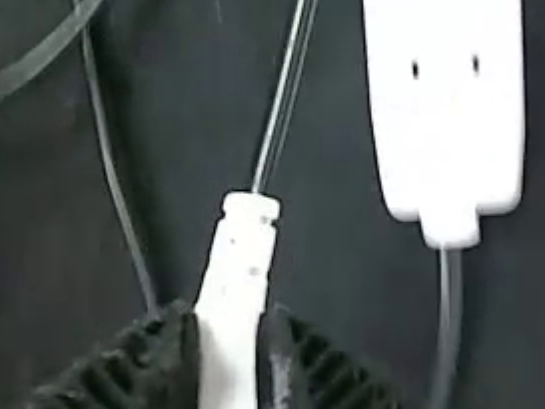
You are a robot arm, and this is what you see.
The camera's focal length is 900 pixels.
What's the depth to pixel [64, 250], in inches? Around 8.5 inches.
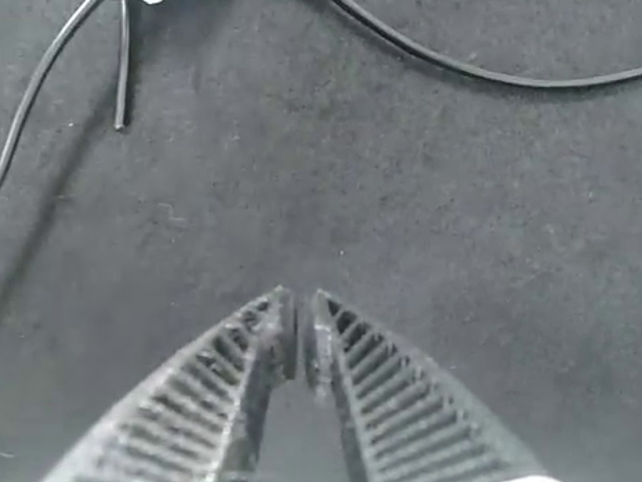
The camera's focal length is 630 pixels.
What's the depth to pixel [457, 395], in inches? Around 3.8 inches.
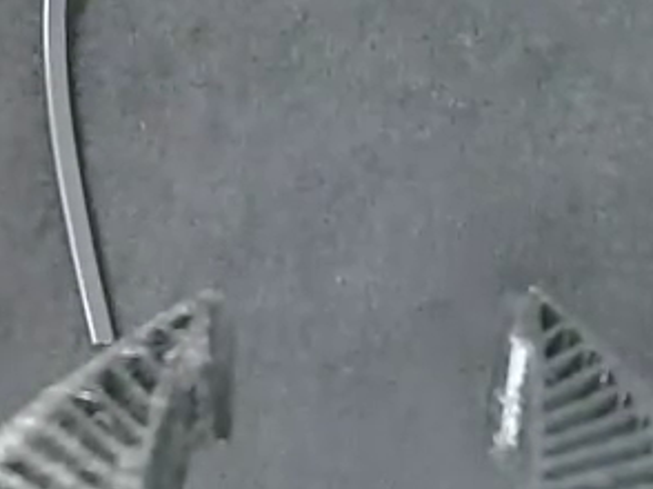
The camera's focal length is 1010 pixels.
What's the depth to pixel [369, 250], in inches? Around 8.0 inches.
